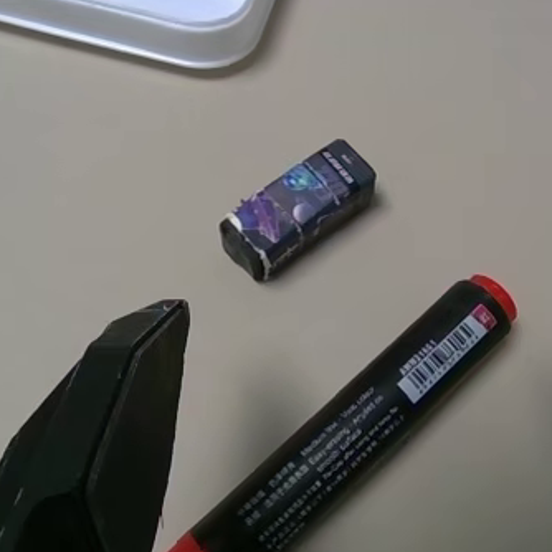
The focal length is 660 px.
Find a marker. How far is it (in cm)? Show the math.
Position in the image: (389, 400)
Opposite edges: (270, 458), (324, 514)
Size in the image = √((324 − 270)² + (514 − 458)²) = 78 px
Physical size ≈ 1.8 cm
Distance = focal length × physical size / size in the image = 660 × 1.8 / 78 = 15.2 cm
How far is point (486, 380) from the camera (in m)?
0.168
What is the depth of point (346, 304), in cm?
17.2
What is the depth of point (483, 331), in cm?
16.5
